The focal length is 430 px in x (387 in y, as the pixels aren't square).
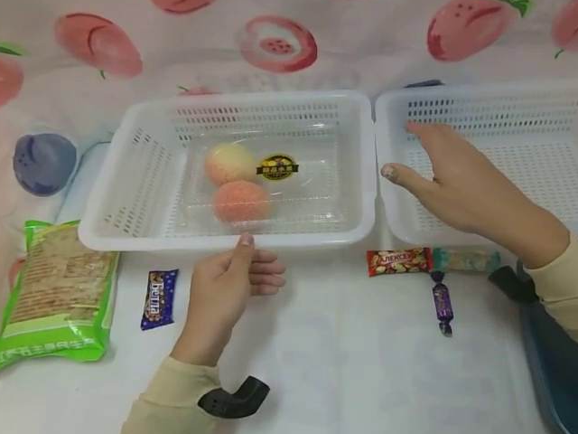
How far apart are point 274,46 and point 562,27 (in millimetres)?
356

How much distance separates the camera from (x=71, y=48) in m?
0.58

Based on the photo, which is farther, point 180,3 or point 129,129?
point 129,129

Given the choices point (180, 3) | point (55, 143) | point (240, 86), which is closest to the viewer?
point (180, 3)

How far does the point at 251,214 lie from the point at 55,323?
270mm

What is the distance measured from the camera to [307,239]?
0.51 meters

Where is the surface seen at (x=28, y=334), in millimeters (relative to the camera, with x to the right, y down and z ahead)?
(-305, 154, 583)

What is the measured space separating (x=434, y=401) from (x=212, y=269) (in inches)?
11.30

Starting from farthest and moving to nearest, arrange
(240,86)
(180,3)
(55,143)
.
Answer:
(55,143) > (240,86) > (180,3)

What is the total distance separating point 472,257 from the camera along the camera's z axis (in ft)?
1.78

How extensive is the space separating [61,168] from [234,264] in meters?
0.41

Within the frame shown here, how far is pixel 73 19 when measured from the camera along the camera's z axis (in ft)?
1.79

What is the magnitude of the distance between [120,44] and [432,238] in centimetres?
47.3

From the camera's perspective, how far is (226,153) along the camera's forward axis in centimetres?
59.6

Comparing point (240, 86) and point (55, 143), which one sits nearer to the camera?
point (240, 86)

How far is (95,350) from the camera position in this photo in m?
0.57

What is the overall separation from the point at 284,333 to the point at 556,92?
52.4 cm

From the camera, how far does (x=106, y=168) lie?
0.61 meters

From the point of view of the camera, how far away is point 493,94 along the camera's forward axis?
581 millimetres

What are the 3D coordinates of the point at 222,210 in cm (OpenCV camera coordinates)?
(-8.4, -0.9, 58.2)

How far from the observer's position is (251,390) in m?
0.43

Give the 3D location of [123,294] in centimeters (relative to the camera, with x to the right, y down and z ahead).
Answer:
(-21.2, 11.1, 61.7)
